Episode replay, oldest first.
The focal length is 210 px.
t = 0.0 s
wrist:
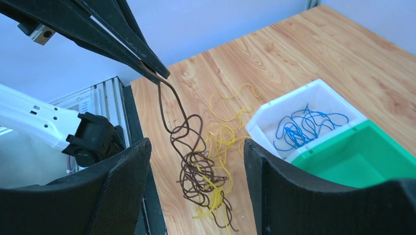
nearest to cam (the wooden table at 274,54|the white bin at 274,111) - The white bin
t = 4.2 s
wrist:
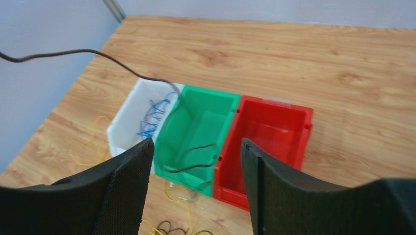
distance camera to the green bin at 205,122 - 46.3 centimeters
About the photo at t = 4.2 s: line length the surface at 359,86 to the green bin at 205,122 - 31.4 centimeters
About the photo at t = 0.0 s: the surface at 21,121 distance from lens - 32.2 centimeters
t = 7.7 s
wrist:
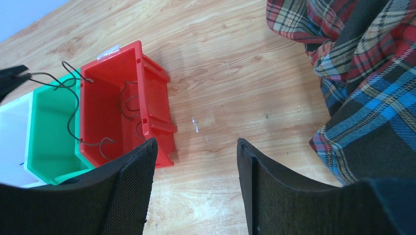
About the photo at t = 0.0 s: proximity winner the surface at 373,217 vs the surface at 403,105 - The surface at 373,217
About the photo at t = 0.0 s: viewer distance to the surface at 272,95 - 53.2 centimeters
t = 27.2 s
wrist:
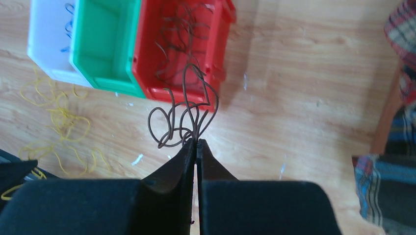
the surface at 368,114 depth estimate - 27.1 centimeters
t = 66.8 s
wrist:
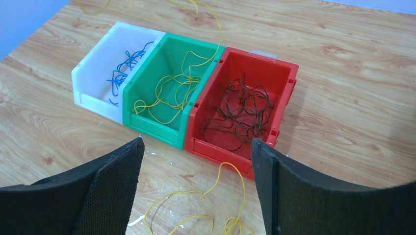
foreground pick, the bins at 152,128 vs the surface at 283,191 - The surface at 283,191
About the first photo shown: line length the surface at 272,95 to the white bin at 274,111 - 10.7 centimeters
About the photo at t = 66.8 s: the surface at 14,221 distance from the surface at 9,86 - 61.3 centimeters
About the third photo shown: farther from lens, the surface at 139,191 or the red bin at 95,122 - The red bin at 95,122
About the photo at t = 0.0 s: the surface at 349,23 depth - 63.5 centimeters
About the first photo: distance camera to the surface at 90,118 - 39.0 centimeters
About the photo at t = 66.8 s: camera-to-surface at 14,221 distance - 5.2 centimeters
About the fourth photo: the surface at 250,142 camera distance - 32.7 centimeters
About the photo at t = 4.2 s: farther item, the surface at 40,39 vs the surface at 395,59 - The surface at 40,39
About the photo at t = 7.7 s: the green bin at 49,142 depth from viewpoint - 37.0 centimeters
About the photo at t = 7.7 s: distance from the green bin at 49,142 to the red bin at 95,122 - 12.1 centimeters
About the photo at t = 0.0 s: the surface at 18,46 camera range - 52.6 centimeters
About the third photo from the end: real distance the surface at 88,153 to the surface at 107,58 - 14.4 centimeters
